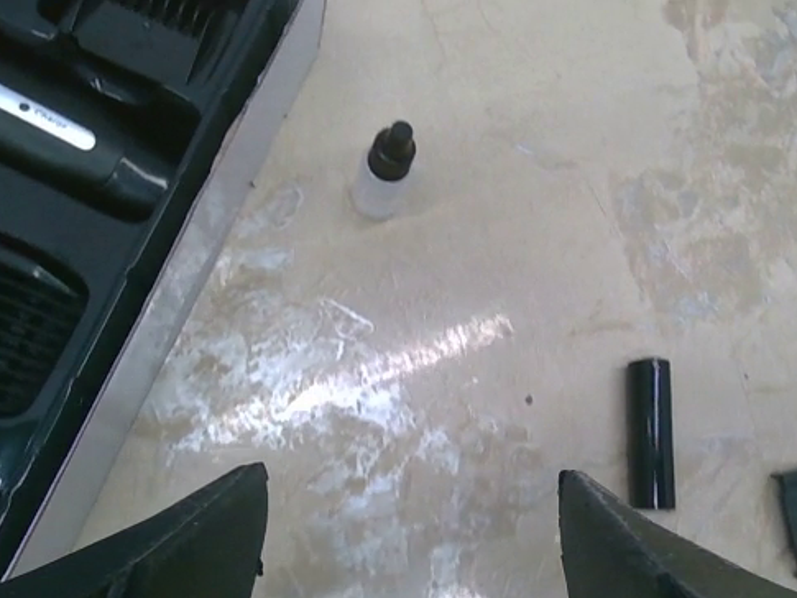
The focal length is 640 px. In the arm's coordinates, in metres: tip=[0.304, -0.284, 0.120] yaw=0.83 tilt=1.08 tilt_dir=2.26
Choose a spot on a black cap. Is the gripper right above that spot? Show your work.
Black cap: at (393, 151)
Spot straight below the gripper: (351, 504)
Error right in the image: about 0.004 m
Error up in the image: about 0.120 m
Image right, in the arm's axes = (cos(yaw), sin(yaw)) = (cos(0.83), sin(0.83)) = (0.675, 0.738)
Image up, in the arm's axes = (-sin(yaw), cos(yaw)) = (-0.738, 0.675)
Move = error right * image right + error up * image up = 0.004 * (0.675, 0.738) + 0.120 * (-0.738, 0.675) = (-0.086, 0.084) m
Target = tip + move = (0.304, -0.284) + (-0.086, 0.084) = (0.218, -0.200) m
Length of the move = sqrt((-0.086)^2 + 0.084^2) = 0.120 m
Lined up (within 0.02 m)? 0.120 >= 0.02, so no
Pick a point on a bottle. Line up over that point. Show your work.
Bottle: at (378, 188)
Spot straight below the gripper: (351, 504)
Error right in the image: about 0.002 m
Error up in the image: about 0.117 m
Image right, in the arm's axes = (cos(yaw), sin(yaw)) = (cos(0.83), sin(0.83)) = (0.675, 0.738)
Image up, in the arm's axes = (-sin(yaw), cos(yaw)) = (-0.738, 0.675)
Move = error right * image right + error up * image up = 0.002 * (0.675, 0.738) + 0.117 * (-0.738, 0.675) = (-0.085, 0.080) m
Target = tip + move = (0.304, -0.284) + (-0.085, 0.080) = (0.219, -0.204) m
Length of the move = sqrt((-0.085)^2 + 0.080^2) = 0.117 m
Lined up before the move (within 0.02 m)? 0.117 >= 0.02, so no
